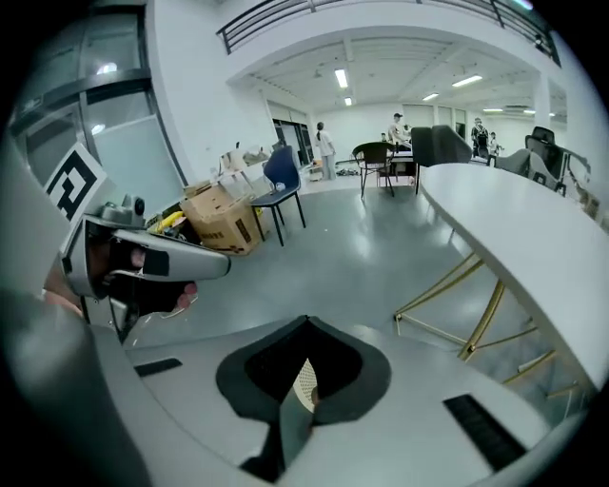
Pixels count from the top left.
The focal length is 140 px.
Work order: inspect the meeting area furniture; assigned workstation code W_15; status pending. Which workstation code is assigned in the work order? W_15
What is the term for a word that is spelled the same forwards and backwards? Such a word is called a palindrome.
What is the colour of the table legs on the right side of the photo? The table legs are gold.
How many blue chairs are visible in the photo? One
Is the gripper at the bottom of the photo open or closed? It appears closed.
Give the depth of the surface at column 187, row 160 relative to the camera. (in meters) 1.42 m
